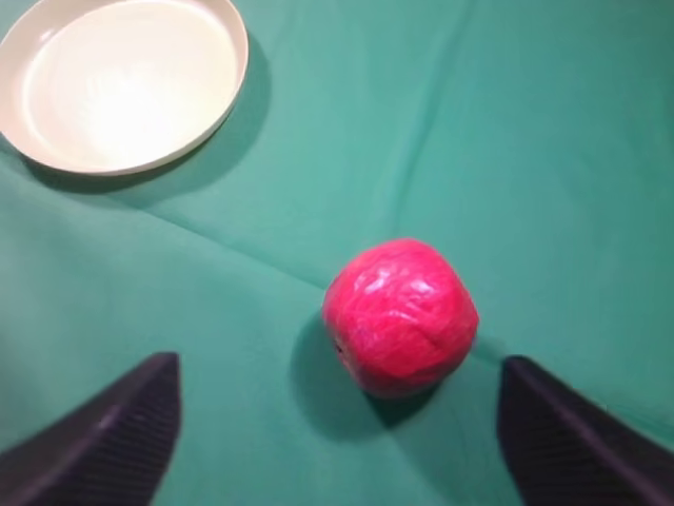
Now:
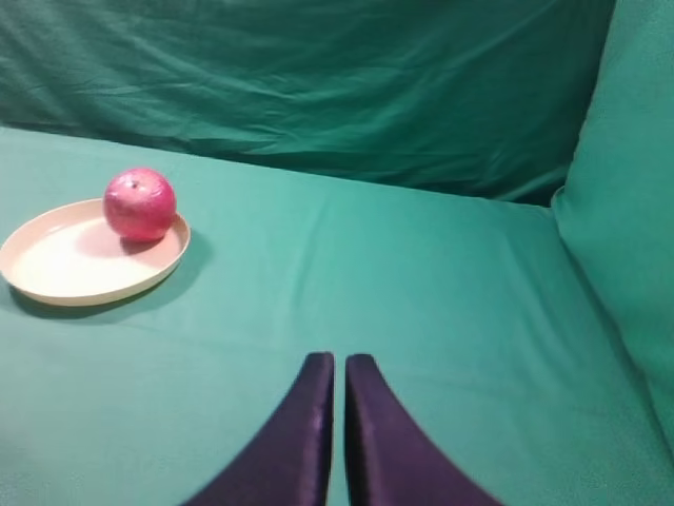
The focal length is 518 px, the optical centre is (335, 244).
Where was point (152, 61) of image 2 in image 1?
out of view
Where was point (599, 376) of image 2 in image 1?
out of view
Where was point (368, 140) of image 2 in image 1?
out of view
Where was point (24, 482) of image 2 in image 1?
out of view
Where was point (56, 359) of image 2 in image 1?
out of view
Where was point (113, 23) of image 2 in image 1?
out of view
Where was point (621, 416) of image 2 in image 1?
out of view
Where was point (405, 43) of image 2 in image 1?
out of view
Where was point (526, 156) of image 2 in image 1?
out of view
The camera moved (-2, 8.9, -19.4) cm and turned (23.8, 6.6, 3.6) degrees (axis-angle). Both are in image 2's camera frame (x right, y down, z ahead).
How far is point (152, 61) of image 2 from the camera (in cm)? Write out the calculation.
Match in image 1: out of view, so can't triangulate
Depth: about 68.0 cm
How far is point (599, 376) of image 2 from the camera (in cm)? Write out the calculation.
Match in image 1: out of view, so can't triangulate
Depth: about 42.7 cm
